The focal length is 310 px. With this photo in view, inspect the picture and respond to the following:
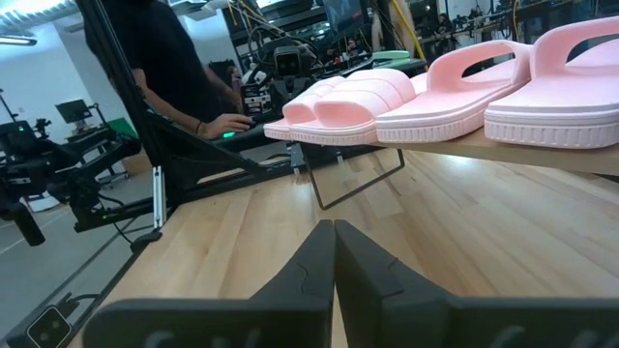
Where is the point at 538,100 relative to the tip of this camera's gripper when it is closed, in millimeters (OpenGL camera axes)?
(148, 69, -100)

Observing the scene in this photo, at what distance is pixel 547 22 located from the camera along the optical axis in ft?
11.021

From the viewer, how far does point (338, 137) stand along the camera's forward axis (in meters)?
0.322

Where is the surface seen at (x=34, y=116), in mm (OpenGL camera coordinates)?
(-3015, 649, -3444)

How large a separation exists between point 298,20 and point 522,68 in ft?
14.917

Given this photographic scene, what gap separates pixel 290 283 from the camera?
0.062 meters

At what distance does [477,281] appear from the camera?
311 millimetres

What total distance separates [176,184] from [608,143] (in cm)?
79.0

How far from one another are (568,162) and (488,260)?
173 mm

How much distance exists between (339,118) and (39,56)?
14.554ft

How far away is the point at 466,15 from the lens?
3.791m

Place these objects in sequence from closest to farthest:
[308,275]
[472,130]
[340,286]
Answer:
[308,275], [340,286], [472,130]

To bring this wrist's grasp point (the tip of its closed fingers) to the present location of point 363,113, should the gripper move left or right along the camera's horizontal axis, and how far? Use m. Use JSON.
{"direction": "right", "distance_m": 0.052}

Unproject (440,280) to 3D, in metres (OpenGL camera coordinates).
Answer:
(0.143, -0.112, -0.326)

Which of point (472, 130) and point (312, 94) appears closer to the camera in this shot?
point (472, 130)

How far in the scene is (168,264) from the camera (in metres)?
0.522

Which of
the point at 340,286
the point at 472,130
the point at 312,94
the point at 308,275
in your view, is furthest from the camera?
the point at 312,94

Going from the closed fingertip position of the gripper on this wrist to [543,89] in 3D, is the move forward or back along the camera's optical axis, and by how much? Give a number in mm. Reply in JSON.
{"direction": "forward", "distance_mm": 127}

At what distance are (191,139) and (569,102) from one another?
710 millimetres

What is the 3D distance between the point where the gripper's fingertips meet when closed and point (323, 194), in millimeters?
489

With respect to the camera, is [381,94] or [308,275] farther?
[381,94]

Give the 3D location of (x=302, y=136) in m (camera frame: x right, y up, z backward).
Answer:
(-0.003, 0.044, -0.360)

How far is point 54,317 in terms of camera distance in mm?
393

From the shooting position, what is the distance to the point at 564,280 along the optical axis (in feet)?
0.933

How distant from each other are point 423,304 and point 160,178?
79.1 cm

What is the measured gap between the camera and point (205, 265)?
0.488 m

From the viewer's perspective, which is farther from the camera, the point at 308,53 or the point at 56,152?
the point at 56,152
